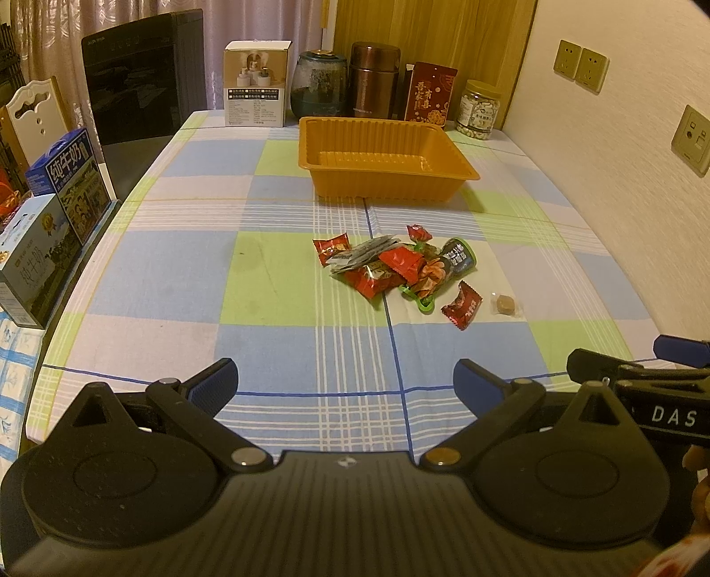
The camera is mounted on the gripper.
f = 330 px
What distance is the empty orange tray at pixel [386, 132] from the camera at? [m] 0.58 meters.
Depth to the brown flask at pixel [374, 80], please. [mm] 624 millimeters.
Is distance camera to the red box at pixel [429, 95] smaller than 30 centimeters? No.
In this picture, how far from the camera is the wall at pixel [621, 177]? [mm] 435 millimeters.
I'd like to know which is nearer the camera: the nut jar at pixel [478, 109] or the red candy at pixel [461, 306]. The red candy.
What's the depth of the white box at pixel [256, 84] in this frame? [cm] 58 centimeters.
